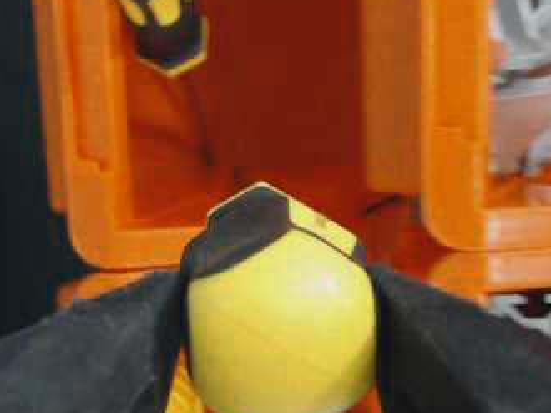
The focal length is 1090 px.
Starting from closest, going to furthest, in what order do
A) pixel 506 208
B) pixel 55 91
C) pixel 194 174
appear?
pixel 506 208
pixel 55 91
pixel 194 174

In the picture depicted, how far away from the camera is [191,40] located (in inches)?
12.10

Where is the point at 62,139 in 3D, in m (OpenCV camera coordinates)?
(-0.061, -0.019, 0.311)

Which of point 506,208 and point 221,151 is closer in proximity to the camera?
point 506,208

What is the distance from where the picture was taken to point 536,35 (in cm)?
27.1

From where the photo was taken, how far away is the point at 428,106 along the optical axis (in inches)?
10.05

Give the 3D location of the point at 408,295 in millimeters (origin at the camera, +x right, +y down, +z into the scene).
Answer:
(16, 11, 132)

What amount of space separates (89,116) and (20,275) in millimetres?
244

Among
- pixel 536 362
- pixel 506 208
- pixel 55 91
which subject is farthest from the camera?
pixel 55 91

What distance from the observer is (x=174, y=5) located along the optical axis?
0.281 meters

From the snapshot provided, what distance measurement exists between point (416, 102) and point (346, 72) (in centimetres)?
16.4

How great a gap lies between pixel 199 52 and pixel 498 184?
0.308 ft

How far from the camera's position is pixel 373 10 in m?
0.277

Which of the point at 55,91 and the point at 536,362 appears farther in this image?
the point at 55,91

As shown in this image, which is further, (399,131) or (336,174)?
(336,174)

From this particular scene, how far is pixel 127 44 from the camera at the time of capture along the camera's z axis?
0.306 metres

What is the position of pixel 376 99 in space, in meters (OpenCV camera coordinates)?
(0.026, -0.027, 0.279)

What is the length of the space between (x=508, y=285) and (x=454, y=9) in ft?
0.216

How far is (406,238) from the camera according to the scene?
294 millimetres

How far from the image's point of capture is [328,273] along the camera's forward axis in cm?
14.0

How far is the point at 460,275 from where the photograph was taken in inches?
10.24

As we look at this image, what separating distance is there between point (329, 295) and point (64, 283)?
0.422 meters
